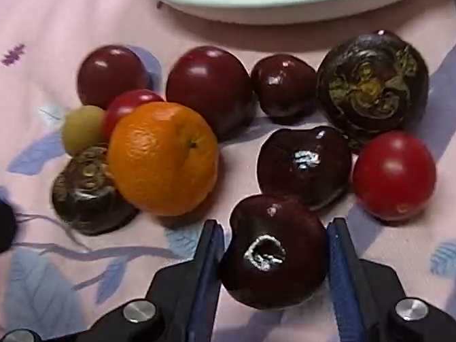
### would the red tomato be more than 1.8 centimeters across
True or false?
true

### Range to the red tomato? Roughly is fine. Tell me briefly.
I'd say 14 centimeters.

